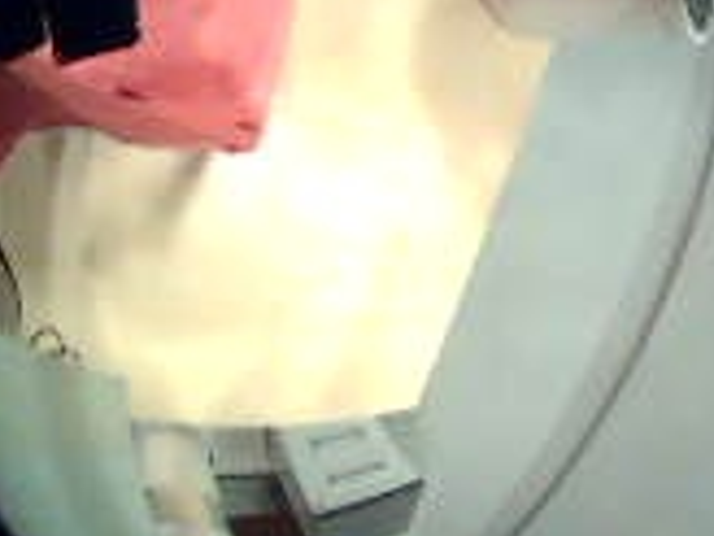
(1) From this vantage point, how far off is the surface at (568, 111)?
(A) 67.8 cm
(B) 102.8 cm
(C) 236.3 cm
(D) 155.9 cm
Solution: (A)
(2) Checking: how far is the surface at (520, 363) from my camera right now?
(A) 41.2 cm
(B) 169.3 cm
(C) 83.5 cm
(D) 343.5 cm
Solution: (C)
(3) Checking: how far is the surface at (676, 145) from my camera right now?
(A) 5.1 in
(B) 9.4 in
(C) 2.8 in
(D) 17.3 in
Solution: (D)
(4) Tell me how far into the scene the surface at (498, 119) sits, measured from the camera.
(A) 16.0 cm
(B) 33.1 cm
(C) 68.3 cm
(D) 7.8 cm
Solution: (B)
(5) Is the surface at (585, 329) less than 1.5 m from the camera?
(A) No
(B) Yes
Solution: (B)
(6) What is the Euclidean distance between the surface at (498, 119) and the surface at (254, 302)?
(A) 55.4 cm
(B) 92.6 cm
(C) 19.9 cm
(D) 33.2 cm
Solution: (D)
